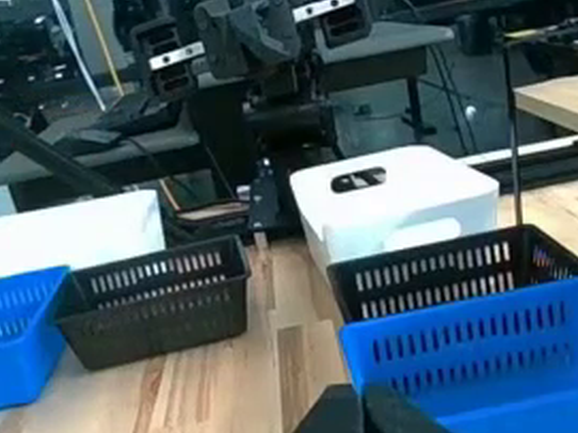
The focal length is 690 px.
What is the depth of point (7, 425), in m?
0.490
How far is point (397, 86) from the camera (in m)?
2.113
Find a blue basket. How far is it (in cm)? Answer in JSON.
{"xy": [542, 367], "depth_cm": 42.1}
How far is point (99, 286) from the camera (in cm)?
61.5
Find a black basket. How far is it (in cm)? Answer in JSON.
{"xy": [152, 303], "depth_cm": 52.6}
